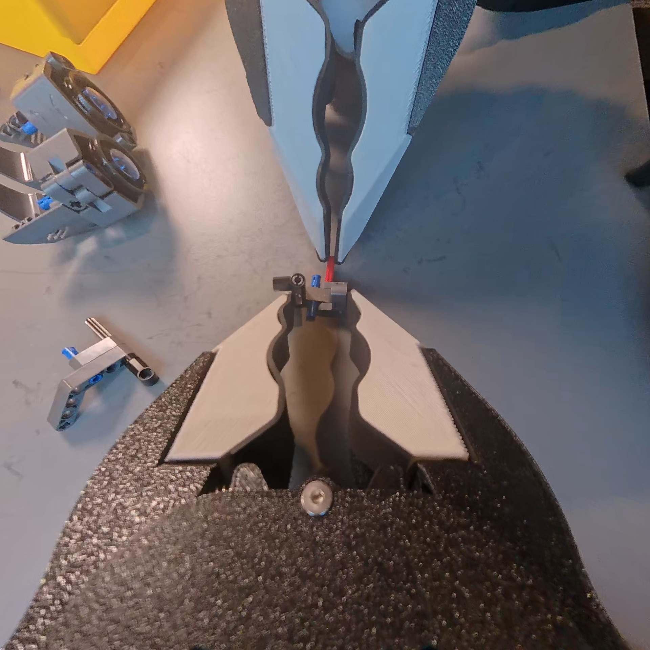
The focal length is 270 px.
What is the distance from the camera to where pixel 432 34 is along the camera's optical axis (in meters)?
0.10

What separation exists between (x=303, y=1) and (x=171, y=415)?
148 millimetres

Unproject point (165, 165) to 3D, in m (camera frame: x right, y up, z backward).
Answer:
(-0.105, 0.106, -0.180)

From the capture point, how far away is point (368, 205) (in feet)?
0.43

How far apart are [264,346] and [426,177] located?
152mm

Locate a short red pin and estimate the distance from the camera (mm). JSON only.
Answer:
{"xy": [330, 271], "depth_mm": 154}

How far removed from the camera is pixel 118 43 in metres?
0.20

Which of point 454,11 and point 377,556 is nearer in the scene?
point 377,556

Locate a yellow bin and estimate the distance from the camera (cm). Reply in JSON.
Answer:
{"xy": [70, 28], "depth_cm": 16.4}

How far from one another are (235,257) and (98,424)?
0.376ft

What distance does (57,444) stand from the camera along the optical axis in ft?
0.46

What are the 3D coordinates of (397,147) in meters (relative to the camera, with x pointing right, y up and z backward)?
(0.031, 0.076, -0.117)

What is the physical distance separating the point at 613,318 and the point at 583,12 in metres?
0.23

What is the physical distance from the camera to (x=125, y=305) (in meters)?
0.16

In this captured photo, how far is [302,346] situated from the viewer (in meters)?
0.15

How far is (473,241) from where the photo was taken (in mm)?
160

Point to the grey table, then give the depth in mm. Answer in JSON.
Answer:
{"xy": [211, 176], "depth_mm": 177}

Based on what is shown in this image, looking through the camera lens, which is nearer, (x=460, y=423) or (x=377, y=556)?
(x=377, y=556)

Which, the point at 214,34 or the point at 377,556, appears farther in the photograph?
the point at 214,34

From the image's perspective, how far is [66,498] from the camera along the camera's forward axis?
0.13 metres
